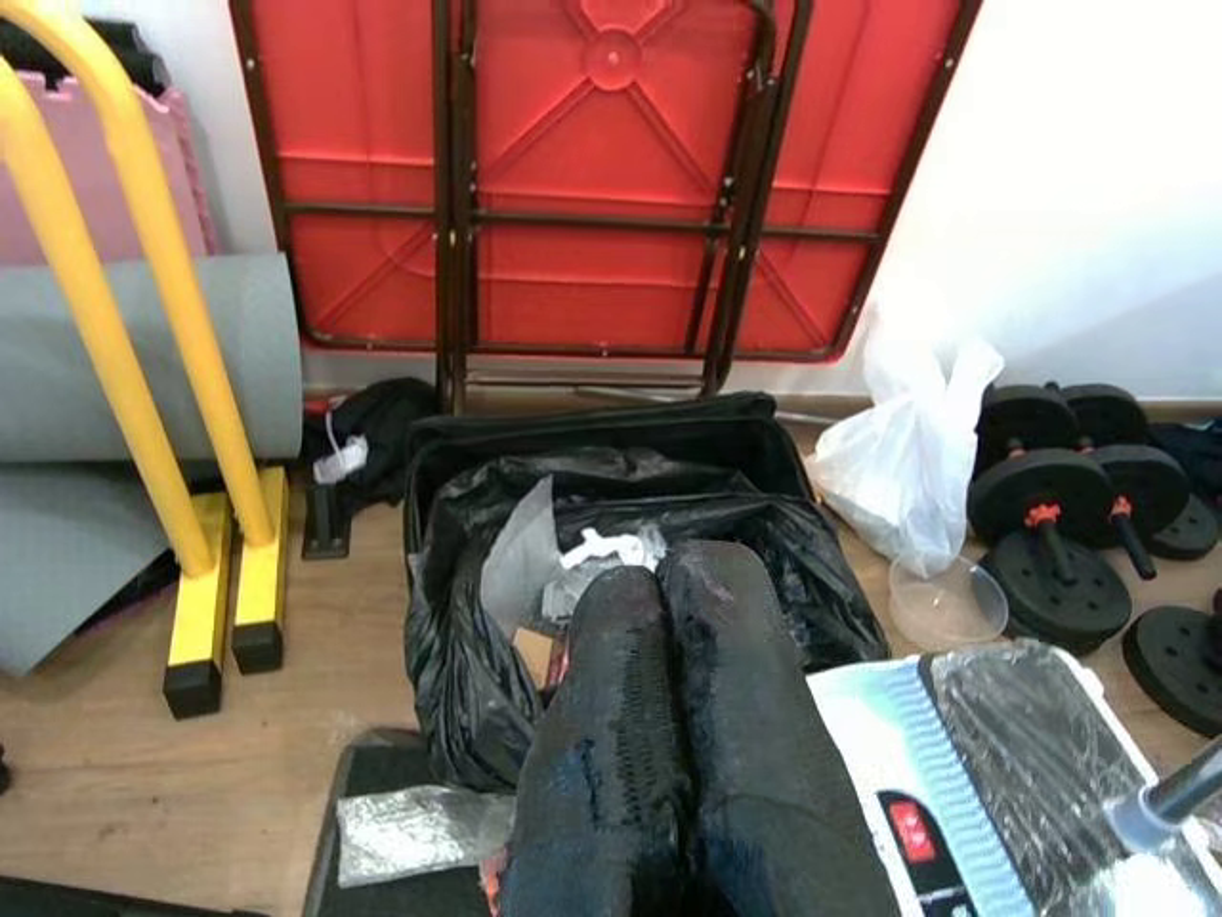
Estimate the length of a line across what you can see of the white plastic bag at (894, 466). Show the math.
True size ~ 33.7 cm
Edges: (874, 549), (924, 342)
Size in pixels = sqrt((924 - 874)**2 + (549 - 342)**2) = 213 px
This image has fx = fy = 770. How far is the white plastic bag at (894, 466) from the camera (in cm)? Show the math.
Depth = focal length * true size / size in pixels = 770 * 33.7 / 213 = 121.8 cm
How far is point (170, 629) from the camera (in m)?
1.01
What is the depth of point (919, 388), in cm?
119.6
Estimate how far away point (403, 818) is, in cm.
84.5
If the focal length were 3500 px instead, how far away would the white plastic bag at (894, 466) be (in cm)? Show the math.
Depth = focal length * true size / size in pixels = 3500 * 33.7 / 213 = 553.8 cm
